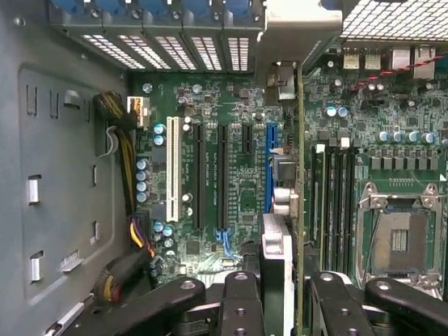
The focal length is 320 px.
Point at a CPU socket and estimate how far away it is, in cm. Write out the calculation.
Pixel: (400, 238)
Endpoints: (355, 232), (440, 236)
Size in pixels = √((440 - 355)² + (236 - 232)²) = 85 px
Physical size ≈ 7.9 cm
Depth = focal length · physical size / size in pixels = 320 · 7.9 / 85 = 29.7 cm
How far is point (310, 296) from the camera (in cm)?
10.8
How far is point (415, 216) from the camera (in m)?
0.280
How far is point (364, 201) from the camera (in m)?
0.278
